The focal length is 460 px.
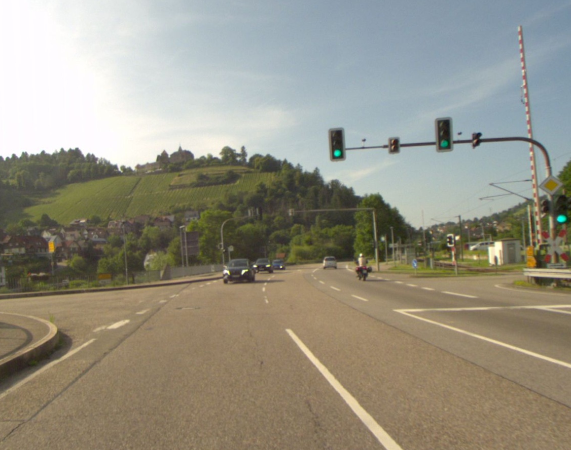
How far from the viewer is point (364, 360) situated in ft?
27.6

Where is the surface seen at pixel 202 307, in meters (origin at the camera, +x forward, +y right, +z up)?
(15.88, -3.04, -2.91)

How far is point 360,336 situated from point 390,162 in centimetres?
1051

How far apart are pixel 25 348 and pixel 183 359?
2.96 meters

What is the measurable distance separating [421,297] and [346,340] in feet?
39.8

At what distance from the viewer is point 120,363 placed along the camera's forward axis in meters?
7.25

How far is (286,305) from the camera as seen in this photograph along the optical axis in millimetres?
18774

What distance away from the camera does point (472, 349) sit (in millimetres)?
9510

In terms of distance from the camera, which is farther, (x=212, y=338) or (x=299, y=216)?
(x=299, y=216)

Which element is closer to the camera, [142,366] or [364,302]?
[142,366]

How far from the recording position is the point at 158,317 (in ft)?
43.1

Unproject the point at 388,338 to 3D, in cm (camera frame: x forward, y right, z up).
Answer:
(1077, 220, -260)

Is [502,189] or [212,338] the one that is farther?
[502,189]

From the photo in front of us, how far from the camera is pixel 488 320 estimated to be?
13.8m

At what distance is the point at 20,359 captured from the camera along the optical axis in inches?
260

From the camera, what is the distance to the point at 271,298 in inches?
881

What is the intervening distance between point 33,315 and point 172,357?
30.2ft

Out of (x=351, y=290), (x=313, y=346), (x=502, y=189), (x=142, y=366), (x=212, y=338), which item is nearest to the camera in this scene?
(x=142, y=366)

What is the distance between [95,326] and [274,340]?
190 inches

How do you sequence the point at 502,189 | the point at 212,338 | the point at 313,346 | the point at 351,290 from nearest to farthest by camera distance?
the point at 313,346
the point at 212,338
the point at 351,290
the point at 502,189

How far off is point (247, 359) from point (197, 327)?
9.48 feet

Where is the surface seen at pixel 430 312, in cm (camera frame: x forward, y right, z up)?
(1605, 459, -294)

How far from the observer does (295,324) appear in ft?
43.8
